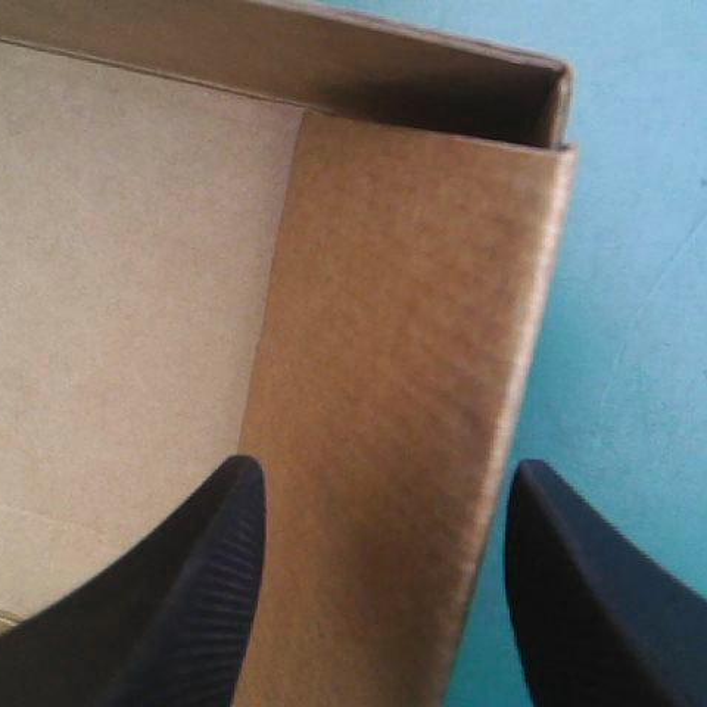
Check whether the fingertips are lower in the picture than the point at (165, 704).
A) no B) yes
A

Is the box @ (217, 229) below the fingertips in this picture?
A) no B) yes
A

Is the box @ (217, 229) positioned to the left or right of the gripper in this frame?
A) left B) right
A

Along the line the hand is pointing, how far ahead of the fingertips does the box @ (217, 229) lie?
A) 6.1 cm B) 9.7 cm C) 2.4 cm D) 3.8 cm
B

